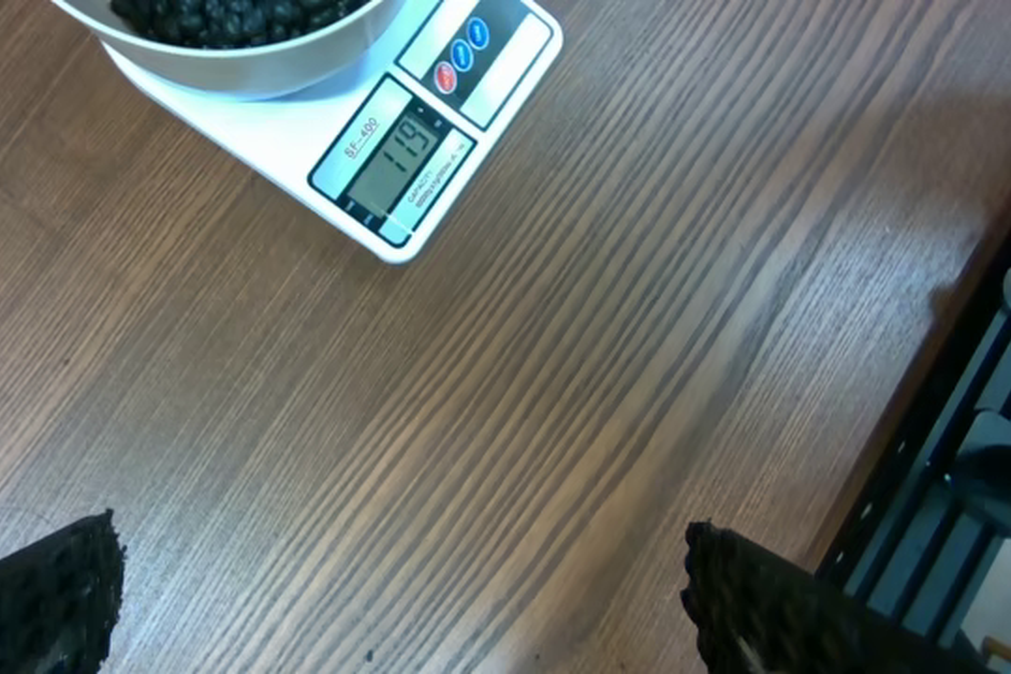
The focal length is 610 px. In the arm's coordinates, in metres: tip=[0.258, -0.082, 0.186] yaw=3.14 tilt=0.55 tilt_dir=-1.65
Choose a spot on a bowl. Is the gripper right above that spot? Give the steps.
Bowl: pixel (251, 73)
Spot straight below the gripper: (397, 448)
Error right in the image: about -0.055 m
Error up in the image: about 0.140 m
Image right, in the arm's axes = (cos(yaw), sin(yaw)) = (cos(3.14), sin(3.14)) = (-1.000, 0.002)
Image up, in the arm's axes = (-sin(yaw), cos(yaw)) = (-0.002, -1.000)
Move = error right * image right + error up * image up = -0.055 * (-1.000, 0.002) + 0.140 * (-0.002, -1.000) = (0.055, -0.140) m
Target = tip + move = (0.258, -0.082) + (0.055, -0.140) = (0.313, -0.222) m
Distance to move = sqrt(0.055^2 + (-0.140)^2) = 0.150 m
Lined up (within 0.02 m)? 0.150 >= 0.02, so no
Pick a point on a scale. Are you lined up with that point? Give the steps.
Scale: pixel (371, 143)
Spot straight below the gripper: (397, 448)
Error right in the image: about -0.014 m
Error up in the image: about 0.143 m
Image right, in the arm's axes = (cos(yaw), sin(yaw)) = (cos(3.14), sin(3.14)) = (-1.000, 0.002)
Image up, in the arm's axes = (-sin(yaw), cos(yaw)) = (-0.002, -1.000)
Move = error right * image right + error up * image up = -0.014 * (-1.000, 0.002) + 0.143 * (-0.002, -1.000) = (0.014, -0.143) m
Target = tip + move = (0.258, -0.082) + (0.014, -0.143) = (0.272, -0.225) m
Distance to move = sqrt(0.014^2 + (-0.143)^2) = 0.144 m
Lined up (within 0.02 m)? 0.144 >= 0.02, so no
